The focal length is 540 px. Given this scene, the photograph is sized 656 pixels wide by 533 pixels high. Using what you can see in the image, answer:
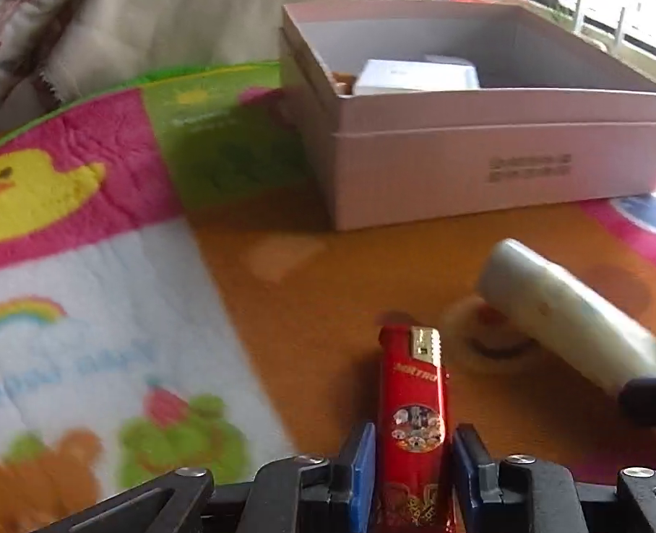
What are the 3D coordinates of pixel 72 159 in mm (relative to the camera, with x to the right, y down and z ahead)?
(-173, -73, 330)

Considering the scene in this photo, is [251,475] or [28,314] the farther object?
[28,314]

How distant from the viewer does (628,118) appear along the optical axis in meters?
0.249

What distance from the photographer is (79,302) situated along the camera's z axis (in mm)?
222

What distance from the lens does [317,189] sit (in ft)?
0.943

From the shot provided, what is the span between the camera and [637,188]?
282 millimetres

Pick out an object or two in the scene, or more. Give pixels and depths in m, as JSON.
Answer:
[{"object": "tube", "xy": [560, 319], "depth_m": 0.172}, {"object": "red lighter", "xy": [413, 399], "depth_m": 0.144}, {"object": "pink box", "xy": [501, 161], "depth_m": 0.249}, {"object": "colourful play mat", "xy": [48, 263], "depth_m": 0.245}]

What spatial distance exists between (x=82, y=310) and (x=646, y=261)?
0.885ft

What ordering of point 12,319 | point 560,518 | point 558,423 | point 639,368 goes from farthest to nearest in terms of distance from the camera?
point 12,319, point 558,423, point 639,368, point 560,518

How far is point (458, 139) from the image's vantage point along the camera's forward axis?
23.7 centimetres

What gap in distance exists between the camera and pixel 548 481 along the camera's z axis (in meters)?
0.085

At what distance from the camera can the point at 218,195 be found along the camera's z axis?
0.941 feet

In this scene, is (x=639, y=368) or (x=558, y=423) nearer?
(x=639, y=368)

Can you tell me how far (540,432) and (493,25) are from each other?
0.347 m

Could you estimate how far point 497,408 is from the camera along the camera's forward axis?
0.177 metres

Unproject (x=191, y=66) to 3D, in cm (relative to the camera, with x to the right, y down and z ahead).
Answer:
(-12.8, -18.1, 45.9)

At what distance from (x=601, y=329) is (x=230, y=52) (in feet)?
1.365

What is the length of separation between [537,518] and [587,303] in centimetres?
11.2
